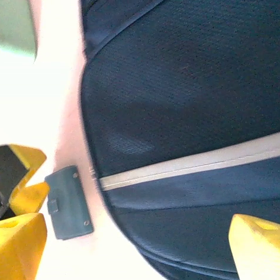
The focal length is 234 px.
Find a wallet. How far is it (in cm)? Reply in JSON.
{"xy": [68, 203], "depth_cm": 35.8}
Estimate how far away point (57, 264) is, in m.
0.400
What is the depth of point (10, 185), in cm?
21.3
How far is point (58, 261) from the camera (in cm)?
39.6
